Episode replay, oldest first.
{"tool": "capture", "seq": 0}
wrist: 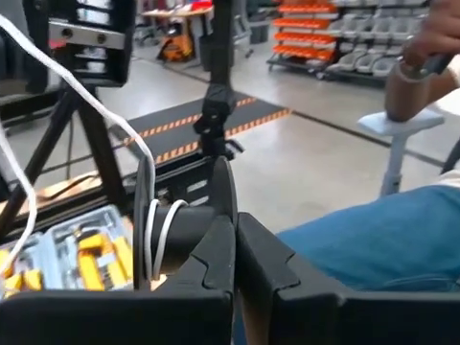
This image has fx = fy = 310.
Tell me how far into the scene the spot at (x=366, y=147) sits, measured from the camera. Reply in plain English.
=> Measured from the camera, the spot at (x=366, y=147) is 7 ft away.
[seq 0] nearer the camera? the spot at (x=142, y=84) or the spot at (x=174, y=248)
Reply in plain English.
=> Of the spot at (x=142, y=84) and the spot at (x=174, y=248), the one in front from the camera's view is the spot at (x=174, y=248).
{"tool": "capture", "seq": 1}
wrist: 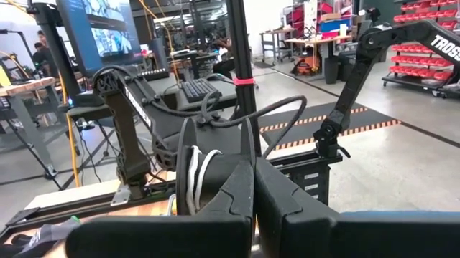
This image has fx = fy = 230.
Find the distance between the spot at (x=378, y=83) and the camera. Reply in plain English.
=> Along the camera's viewing axis, the spot at (x=378, y=83) is 13 ft out.
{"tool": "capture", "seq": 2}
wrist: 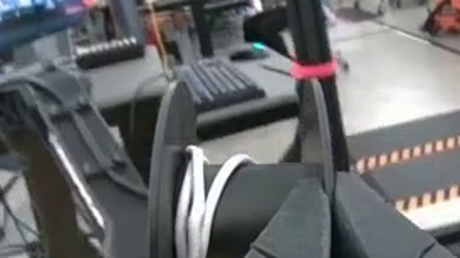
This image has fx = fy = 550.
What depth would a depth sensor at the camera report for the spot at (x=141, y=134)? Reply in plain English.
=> Along the camera's viewing axis, the spot at (x=141, y=134) is 4 ft out.
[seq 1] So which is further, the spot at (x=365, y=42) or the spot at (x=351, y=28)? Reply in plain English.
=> Of the two, the spot at (x=365, y=42) and the spot at (x=351, y=28), the farther is the spot at (x=351, y=28).
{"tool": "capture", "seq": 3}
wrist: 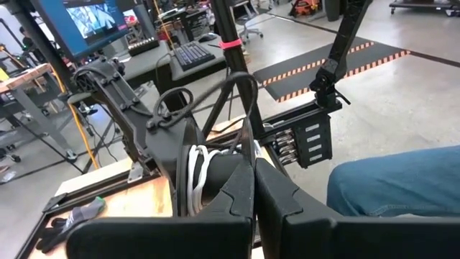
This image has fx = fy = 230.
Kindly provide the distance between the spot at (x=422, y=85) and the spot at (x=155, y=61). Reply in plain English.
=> The spot at (x=155, y=61) lies at a distance from the spot at (x=422, y=85) of about 7 ft.
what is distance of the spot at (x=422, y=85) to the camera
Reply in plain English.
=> Seen from the camera, the spot at (x=422, y=85) lies at a depth of 6 ft.
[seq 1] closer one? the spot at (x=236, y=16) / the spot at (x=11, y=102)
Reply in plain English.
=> Between the spot at (x=11, y=102) and the spot at (x=236, y=16), the nearer to the camera turns out to be the spot at (x=236, y=16).
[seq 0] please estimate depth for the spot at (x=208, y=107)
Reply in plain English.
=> The camera is separated from the spot at (x=208, y=107) by 2 ft.
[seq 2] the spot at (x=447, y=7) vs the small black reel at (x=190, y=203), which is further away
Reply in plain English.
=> Between the spot at (x=447, y=7) and the small black reel at (x=190, y=203), the object deeper in the scene is the spot at (x=447, y=7).
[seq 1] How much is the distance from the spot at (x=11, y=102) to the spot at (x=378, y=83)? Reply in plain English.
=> Going straight from the spot at (x=11, y=102) to the spot at (x=378, y=83) covers 16 ft.
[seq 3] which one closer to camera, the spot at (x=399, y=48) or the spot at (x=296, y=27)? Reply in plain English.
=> Comparing how far the spot at (x=399, y=48) and the spot at (x=296, y=27) are from the camera, the nearer is the spot at (x=399, y=48).
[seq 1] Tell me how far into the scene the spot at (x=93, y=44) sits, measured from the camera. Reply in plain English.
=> The spot at (x=93, y=44) is at a depth of 3 ft.
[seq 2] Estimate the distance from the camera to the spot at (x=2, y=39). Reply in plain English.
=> From where the picture was taken, the spot at (x=2, y=39) is about 3 ft away.
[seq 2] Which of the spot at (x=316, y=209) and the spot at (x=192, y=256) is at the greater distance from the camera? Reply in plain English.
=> When the spot at (x=316, y=209) and the spot at (x=192, y=256) are compared by camera distance, the farther is the spot at (x=192, y=256).
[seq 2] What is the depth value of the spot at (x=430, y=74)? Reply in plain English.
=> Measured from the camera, the spot at (x=430, y=74) is 13 ft away.
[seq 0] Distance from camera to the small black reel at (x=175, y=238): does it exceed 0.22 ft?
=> Yep.
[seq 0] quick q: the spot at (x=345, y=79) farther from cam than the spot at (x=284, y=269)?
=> Yep.
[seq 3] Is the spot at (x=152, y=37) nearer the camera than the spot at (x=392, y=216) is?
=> Nope.
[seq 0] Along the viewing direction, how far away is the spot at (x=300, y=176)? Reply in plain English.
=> The distance from the camera to the spot at (x=300, y=176) is 7 ft.
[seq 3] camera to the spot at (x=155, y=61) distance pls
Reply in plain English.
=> The spot at (x=155, y=61) sits 3 ft from the camera.
